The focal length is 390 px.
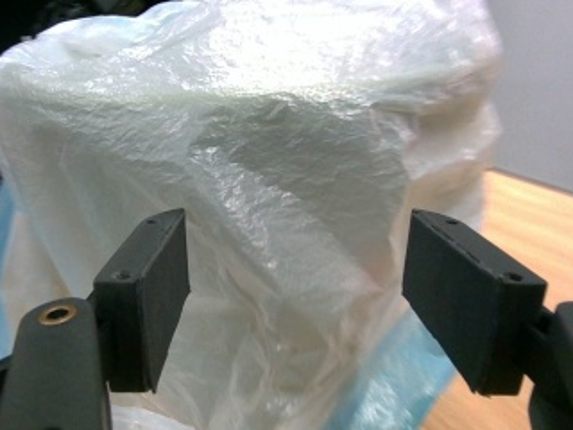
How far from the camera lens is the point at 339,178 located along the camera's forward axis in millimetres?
113

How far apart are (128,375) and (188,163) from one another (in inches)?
2.48

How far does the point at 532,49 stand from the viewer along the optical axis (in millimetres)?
1534

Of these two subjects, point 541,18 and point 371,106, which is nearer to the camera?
point 371,106

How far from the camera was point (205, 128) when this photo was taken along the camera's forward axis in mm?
113

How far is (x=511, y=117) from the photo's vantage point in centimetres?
168.1

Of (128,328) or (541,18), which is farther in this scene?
(541,18)

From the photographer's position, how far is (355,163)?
11.1cm

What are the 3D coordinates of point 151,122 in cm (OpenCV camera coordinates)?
(-4.1, -2.8, 11.4)

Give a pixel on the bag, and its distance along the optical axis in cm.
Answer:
[260, 135], 11.0 cm

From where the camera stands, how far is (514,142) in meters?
1.702

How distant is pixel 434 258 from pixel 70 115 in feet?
0.363

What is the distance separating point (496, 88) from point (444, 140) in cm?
183.6

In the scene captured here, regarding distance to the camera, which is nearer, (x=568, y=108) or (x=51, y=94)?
(x=51, y=94)

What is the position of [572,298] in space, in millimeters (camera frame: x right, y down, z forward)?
(222, 65, 315)

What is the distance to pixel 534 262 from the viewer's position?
1.170 feet

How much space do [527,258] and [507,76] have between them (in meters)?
1.567

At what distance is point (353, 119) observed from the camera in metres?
0.102
